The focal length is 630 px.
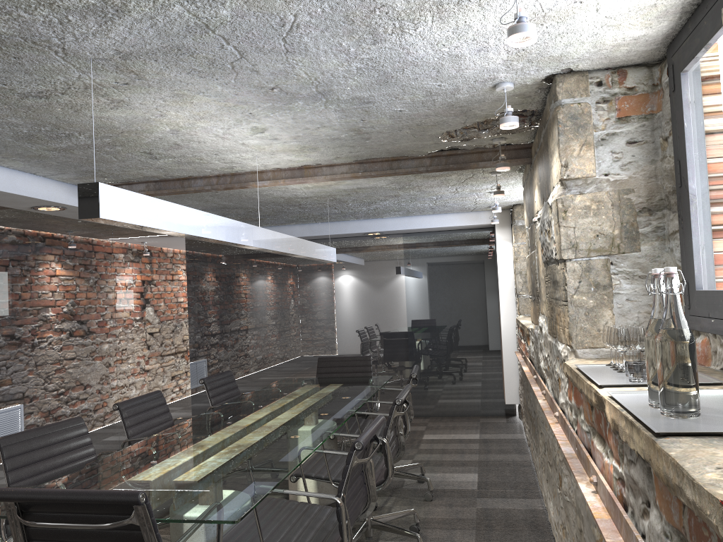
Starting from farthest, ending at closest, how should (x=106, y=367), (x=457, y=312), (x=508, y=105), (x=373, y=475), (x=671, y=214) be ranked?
(x=457, y=312) > (x=106, y=367) > (x=373, y=475) > (x=508, y=105) > (x=671, y=214)

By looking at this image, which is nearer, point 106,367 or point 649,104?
point 649,104

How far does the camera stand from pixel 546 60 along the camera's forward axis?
7.31ft

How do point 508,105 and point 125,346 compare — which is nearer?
point 508,105

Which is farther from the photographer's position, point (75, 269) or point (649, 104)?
point (75, 269)

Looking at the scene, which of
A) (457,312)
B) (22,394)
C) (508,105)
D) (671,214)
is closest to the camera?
(671,214)

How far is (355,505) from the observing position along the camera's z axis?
2.44 metres

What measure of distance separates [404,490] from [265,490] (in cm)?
239

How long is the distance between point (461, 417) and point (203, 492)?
16.1ft

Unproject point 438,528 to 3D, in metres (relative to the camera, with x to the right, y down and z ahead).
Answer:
(0.44, 1.47, 3.57)

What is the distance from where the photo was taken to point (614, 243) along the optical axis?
2316mm

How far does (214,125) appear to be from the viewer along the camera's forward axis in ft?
9.30

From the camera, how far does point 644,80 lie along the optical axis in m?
2.29

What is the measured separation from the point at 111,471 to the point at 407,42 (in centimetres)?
194

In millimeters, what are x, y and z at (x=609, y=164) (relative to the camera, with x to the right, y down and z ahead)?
(918, -396, 2316)

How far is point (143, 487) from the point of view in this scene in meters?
2.21

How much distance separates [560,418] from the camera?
2.46m

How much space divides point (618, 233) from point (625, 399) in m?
1.01

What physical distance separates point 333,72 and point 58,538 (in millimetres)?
1753

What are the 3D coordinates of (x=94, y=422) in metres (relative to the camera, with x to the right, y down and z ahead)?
(-2.36, 1.34, 5.55)

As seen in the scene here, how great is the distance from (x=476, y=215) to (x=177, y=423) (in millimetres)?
3996

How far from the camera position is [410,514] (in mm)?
3471

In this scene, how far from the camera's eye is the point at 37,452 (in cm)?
269
